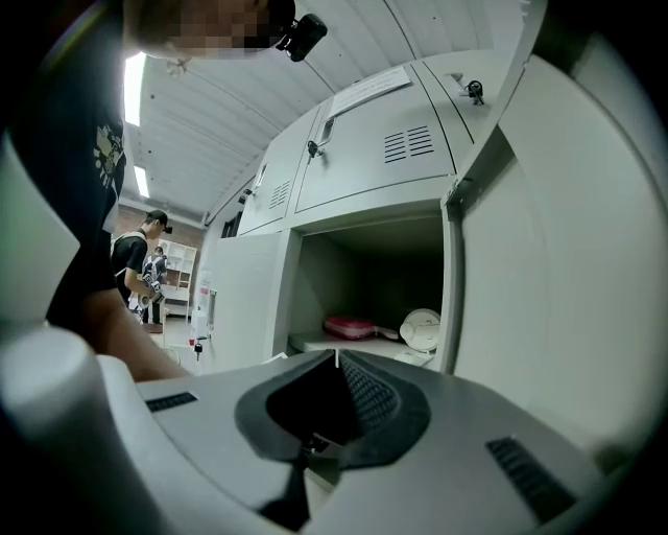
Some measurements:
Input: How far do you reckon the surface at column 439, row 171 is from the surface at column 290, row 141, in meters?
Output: Roughly 0.47 m in a straight line.
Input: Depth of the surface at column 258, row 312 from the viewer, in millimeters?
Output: It's 289 mm away.
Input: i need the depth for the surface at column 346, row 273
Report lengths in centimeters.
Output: I'd say 46 cm.
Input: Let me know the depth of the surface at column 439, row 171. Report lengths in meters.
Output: Looks like 0.14 m.
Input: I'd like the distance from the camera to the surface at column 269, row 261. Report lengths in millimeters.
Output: Around 299 mm.
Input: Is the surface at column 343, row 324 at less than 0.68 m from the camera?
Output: yes
